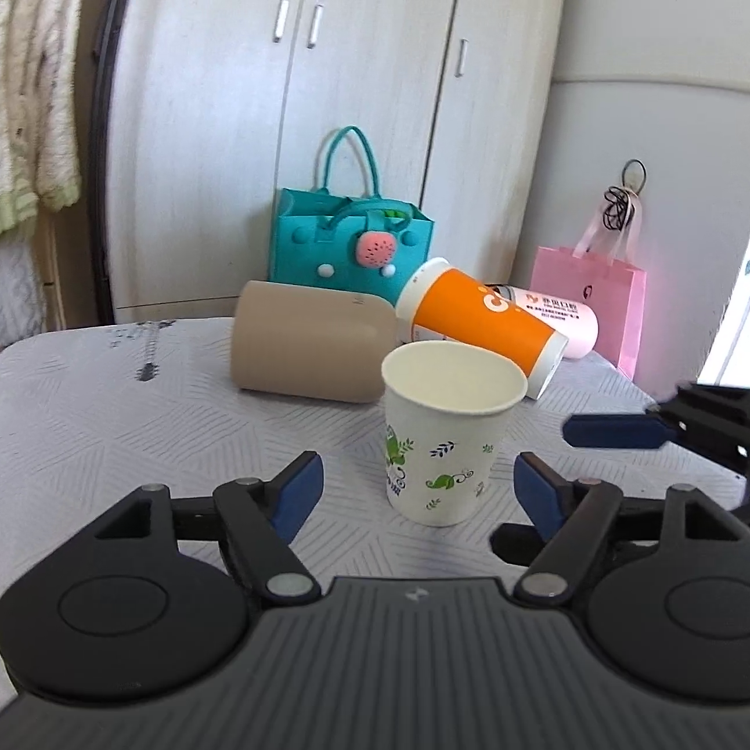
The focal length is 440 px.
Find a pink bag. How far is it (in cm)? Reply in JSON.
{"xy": [610, 284], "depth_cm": 85.1}
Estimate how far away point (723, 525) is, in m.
0.067
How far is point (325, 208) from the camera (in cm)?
80.6
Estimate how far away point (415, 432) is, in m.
0.185
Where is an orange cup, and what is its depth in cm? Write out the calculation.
Position in the image: (442, 302)
Endpoints: (404, 287), (549, 379)
Size in the image = √((549 - 404)² + (379 - 287)²) = 172 px
Real size ≈ 13.8 cm
Distance = focal length × real size / size in the image = 440 × 13.8 / 172 = 35.3 cm
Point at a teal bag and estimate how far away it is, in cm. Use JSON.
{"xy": [368, 245], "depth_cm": 73.1}
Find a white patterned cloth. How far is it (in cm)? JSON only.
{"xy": [78, 417], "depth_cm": 22.0}
